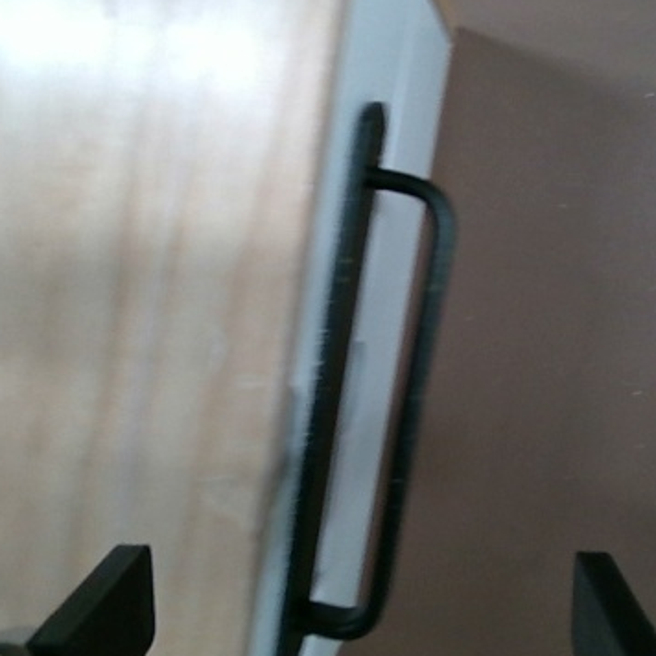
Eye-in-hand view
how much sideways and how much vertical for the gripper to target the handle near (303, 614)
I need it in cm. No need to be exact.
Left 2 centimetres and down 3 centimetres.

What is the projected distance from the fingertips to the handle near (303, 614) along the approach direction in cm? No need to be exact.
6 centimetres.

